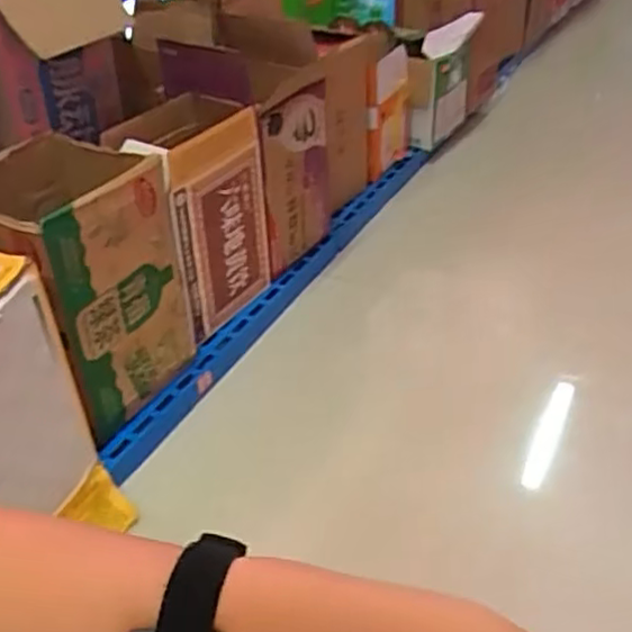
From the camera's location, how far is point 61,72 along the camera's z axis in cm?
116.0

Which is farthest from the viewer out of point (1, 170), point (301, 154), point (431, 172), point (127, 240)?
point (431, 172)

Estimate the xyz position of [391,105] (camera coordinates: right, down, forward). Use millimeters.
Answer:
(177, -494, 1736)

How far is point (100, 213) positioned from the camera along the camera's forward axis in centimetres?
100.1

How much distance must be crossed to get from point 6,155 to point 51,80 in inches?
5.42

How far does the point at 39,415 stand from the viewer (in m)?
0.95

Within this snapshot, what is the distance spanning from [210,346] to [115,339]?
236mm

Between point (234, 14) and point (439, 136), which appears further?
point (439, 136)

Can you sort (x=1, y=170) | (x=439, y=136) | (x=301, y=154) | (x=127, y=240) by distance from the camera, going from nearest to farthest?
(x=127, y=240) → (x=1, y=170) → (x=301, y=154) → (x=439, y=136)

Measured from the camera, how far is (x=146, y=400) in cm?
117.3

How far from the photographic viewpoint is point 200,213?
117.9 centimetres

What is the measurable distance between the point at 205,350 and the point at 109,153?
359mm

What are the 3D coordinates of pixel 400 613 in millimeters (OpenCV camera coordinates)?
(29, 103, 261)

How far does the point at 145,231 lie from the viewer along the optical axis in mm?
1076

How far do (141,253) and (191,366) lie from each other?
0.24m

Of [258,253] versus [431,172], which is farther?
[431,172]

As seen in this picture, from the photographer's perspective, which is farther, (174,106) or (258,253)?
(258,253)

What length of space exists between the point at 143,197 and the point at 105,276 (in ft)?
0.41

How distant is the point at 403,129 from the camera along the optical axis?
1.80 metres

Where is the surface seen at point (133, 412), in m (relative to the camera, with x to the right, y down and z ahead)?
(-0.283, 0.149, 1.158)

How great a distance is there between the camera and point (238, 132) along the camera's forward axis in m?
1.17

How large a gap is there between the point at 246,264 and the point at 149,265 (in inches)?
10.44

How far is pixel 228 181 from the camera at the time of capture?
3.936 feet
